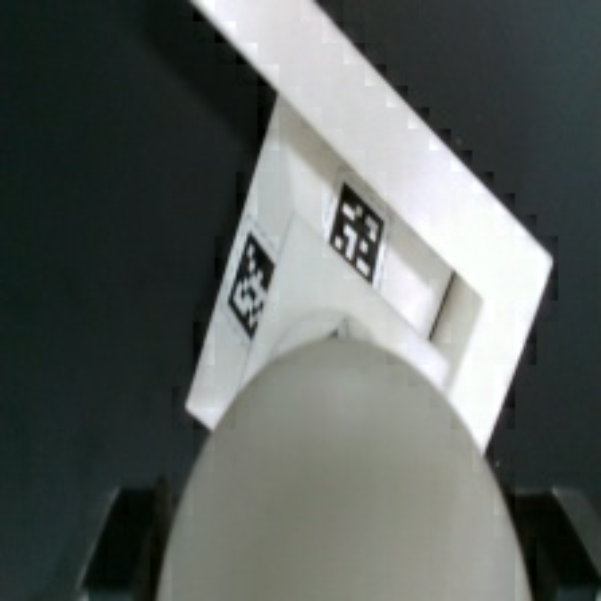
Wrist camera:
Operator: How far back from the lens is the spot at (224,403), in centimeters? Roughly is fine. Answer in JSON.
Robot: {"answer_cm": 18}
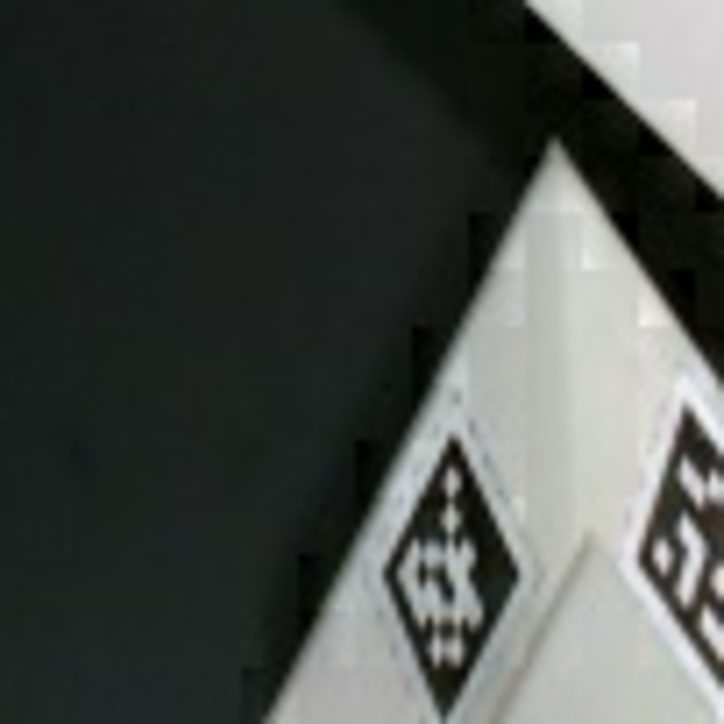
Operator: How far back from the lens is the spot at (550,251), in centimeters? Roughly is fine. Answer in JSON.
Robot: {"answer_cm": 19}
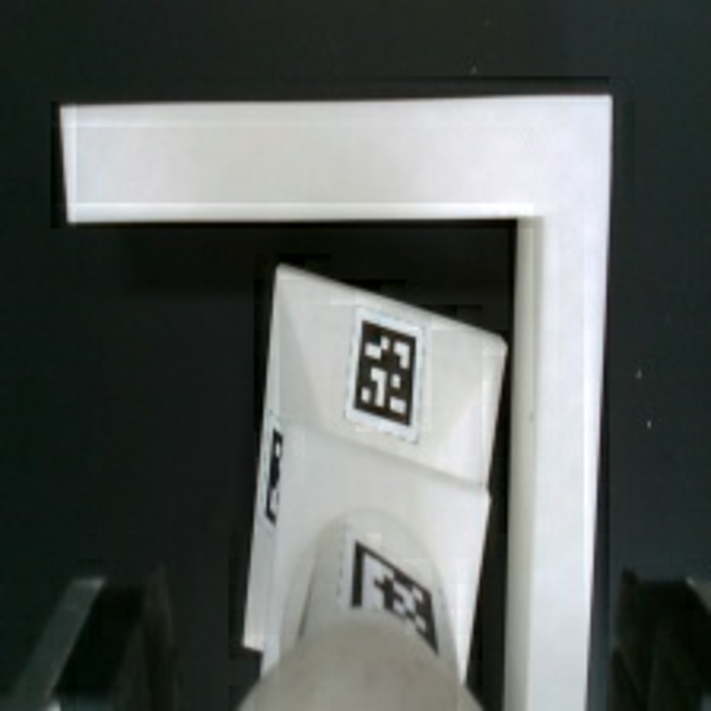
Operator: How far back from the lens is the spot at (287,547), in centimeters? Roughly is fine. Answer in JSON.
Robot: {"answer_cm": 14}
